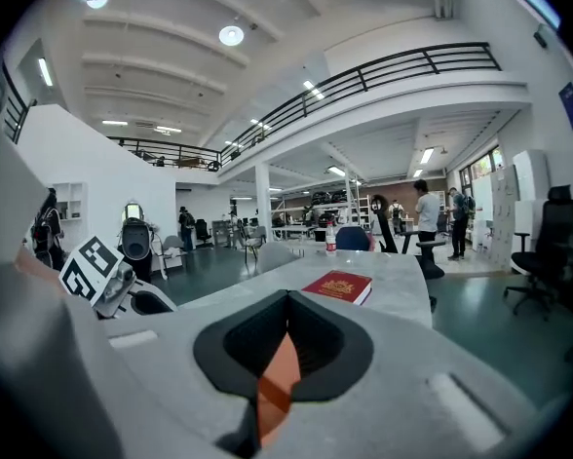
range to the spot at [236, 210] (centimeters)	580.5
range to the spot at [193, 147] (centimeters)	426.3
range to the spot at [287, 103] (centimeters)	276.8
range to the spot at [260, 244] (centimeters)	312.8
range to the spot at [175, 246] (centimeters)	261.4
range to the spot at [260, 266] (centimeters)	109.0
